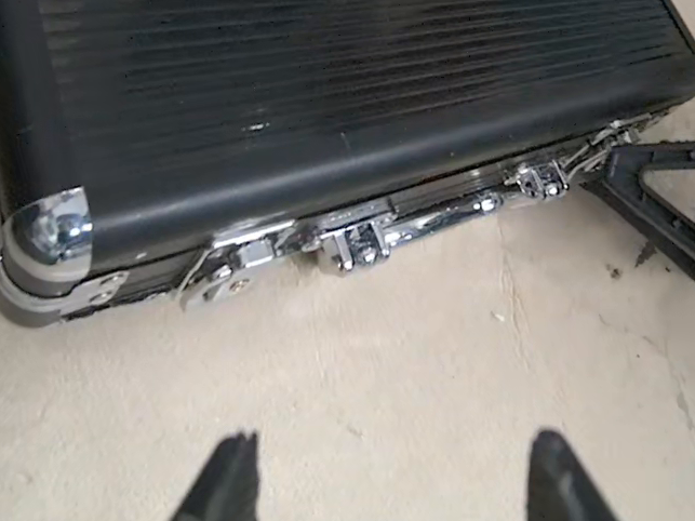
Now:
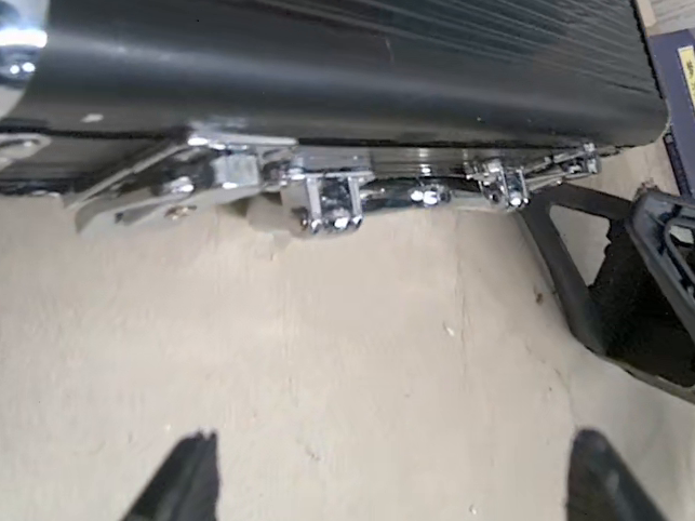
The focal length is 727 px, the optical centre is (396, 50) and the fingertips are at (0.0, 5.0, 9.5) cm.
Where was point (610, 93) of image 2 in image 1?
[629, 72]
